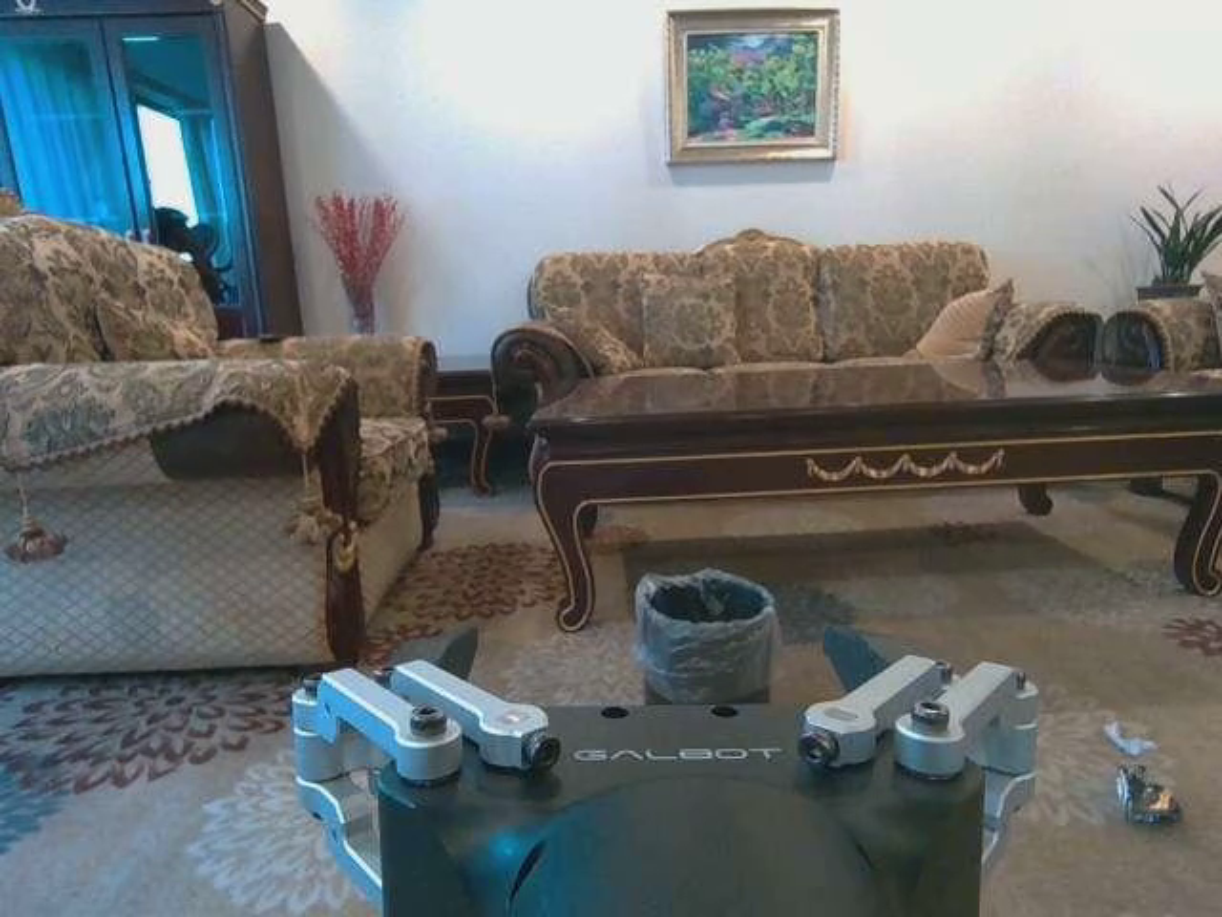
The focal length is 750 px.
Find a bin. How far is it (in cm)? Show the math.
Pixel: (703, 637)
Edges: (636, 636), (778, 636)
Size in the image = 778 − 636 = 142 px
Physical size ≈ 22.7 cm
Depth = focal length × physical size ÷ size in the image = 750 × 22.7 ÷ 142 = 119.9 cm
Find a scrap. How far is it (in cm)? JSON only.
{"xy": [1146, 791], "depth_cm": 107.5}
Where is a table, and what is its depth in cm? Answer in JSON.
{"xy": [860, 411], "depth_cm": 165.4}
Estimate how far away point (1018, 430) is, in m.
1.697
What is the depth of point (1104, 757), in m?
1.222
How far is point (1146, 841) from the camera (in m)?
1.038
